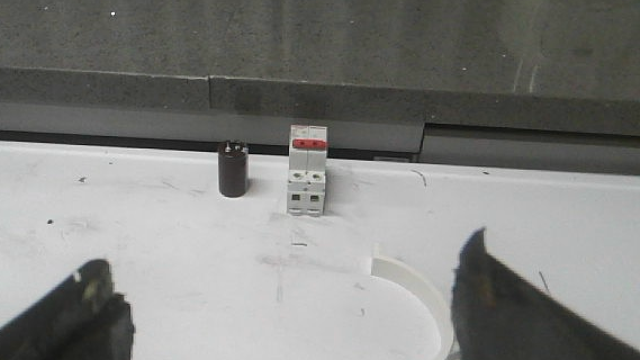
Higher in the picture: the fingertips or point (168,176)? point (168,176)
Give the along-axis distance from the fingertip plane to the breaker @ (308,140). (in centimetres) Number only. 38.6
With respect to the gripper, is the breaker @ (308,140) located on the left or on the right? right
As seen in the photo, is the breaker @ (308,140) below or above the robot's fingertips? above
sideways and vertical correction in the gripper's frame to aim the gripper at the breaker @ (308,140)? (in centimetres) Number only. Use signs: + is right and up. [2.4, -10.7]
